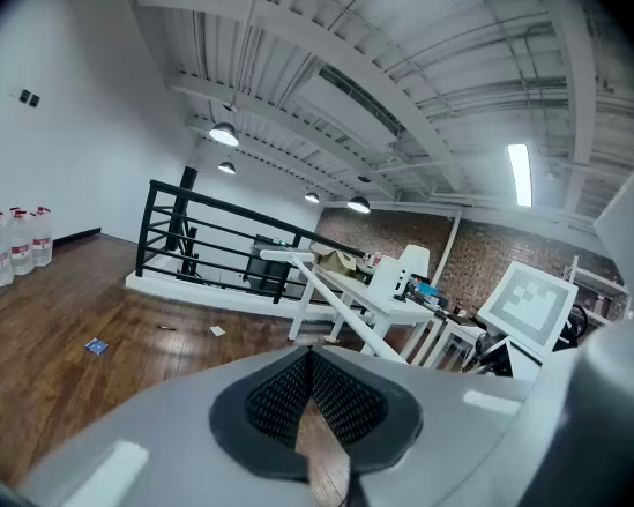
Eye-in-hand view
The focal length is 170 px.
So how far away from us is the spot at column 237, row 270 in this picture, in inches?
62.8 inches
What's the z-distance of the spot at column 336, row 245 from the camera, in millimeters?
2006 millimeters
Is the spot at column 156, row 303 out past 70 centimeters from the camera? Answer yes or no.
Yes
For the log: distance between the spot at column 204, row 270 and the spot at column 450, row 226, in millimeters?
7177 millimeters
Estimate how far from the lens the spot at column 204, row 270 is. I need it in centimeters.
537.3 centimeters
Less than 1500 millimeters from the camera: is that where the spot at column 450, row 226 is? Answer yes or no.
No
